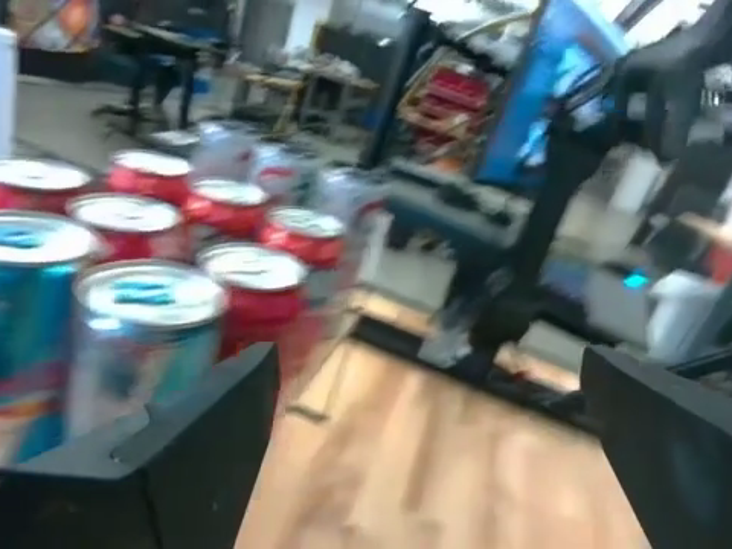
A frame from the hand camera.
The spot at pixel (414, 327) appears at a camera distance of 0.846 m.
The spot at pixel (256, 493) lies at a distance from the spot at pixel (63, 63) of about 5.123 m.
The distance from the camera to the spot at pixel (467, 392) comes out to 0.733 m.
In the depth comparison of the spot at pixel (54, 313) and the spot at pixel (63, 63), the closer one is the spot at pixel (54, 313).
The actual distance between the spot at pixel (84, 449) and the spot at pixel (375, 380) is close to 0.645 m.
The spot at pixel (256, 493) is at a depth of 0.465 m.
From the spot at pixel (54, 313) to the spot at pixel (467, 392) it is 0.620 m.
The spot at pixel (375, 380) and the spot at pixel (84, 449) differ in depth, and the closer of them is the spot at pixel (84, 449).
